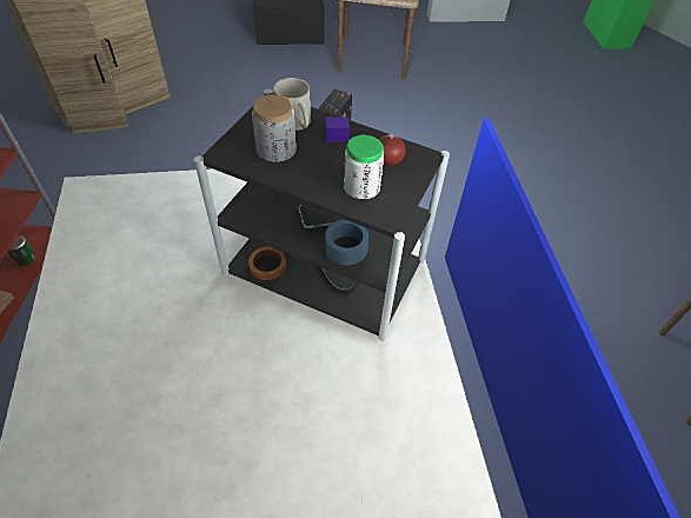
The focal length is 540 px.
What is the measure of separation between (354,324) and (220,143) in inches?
21.91

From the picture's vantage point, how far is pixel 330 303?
1.45m

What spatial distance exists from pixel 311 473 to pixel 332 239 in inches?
20.90

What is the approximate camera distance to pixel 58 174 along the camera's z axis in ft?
8.47

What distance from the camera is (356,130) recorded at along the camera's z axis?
1.28 metres

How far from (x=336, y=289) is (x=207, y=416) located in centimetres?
44.9

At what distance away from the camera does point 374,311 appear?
1.44m

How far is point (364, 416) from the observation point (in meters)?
1.28

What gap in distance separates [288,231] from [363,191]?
29.3 centimetres

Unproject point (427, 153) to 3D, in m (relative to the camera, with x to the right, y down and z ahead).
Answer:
(0.192, -0.245, 1.243)

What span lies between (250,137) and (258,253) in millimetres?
377

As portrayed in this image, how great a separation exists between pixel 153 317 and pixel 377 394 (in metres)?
0.60

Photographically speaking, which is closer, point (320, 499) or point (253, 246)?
point (320, 499)

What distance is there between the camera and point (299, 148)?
48.62 inches

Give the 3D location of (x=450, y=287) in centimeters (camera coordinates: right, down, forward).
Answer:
(44.3, 12.2, 225.4)

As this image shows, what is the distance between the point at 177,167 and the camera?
8.663ft

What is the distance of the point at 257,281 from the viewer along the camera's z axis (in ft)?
4.88

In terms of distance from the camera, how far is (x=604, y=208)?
257.4 centimetres

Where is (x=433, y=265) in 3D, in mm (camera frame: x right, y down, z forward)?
(385, 28, 2325)
